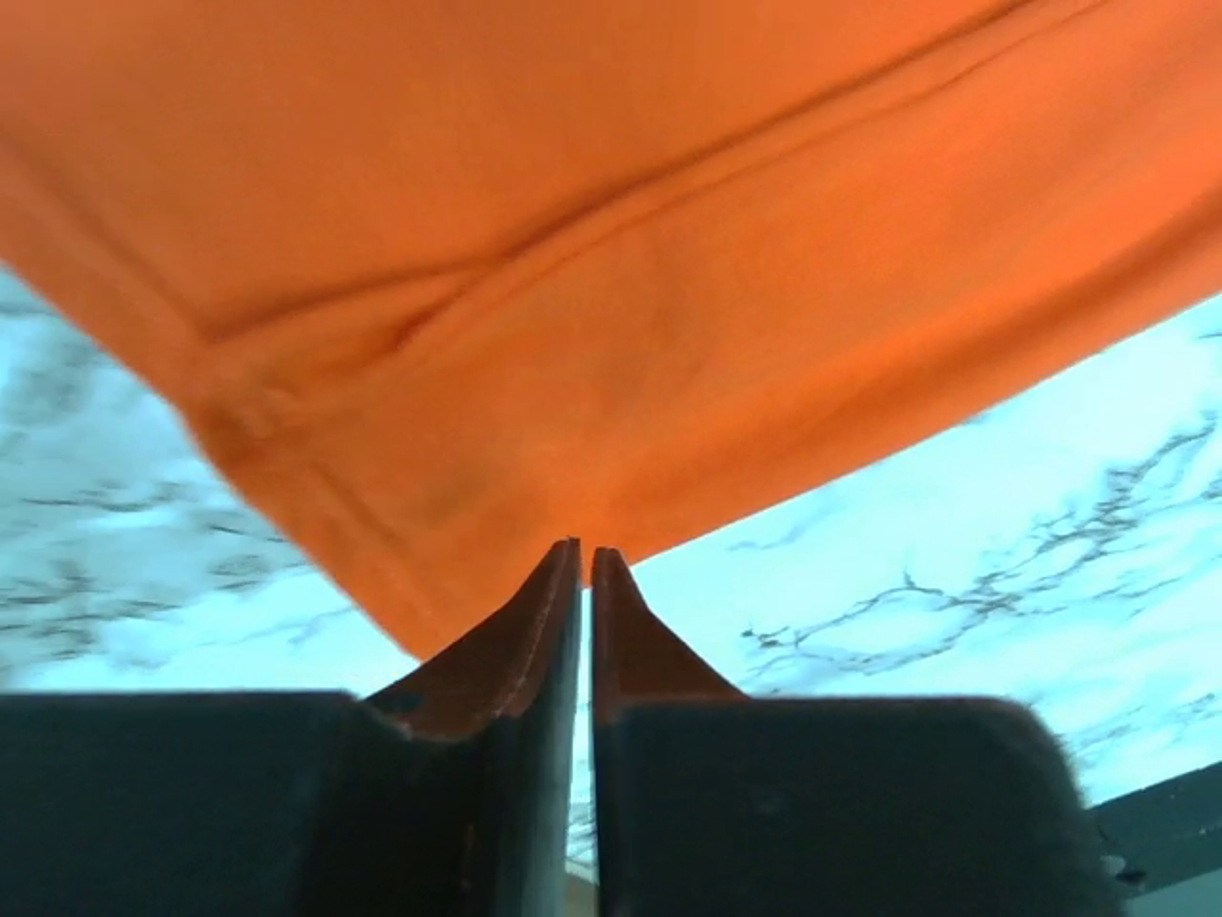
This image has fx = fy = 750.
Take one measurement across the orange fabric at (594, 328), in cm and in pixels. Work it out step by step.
True size ≈ 23.6 cm
Endpoints: (88, 328), (1137, 328)
Size in the image = 1137 - 88 = 1049 px
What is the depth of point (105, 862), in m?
0.029
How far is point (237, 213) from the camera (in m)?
0.140
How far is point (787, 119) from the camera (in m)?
0.143
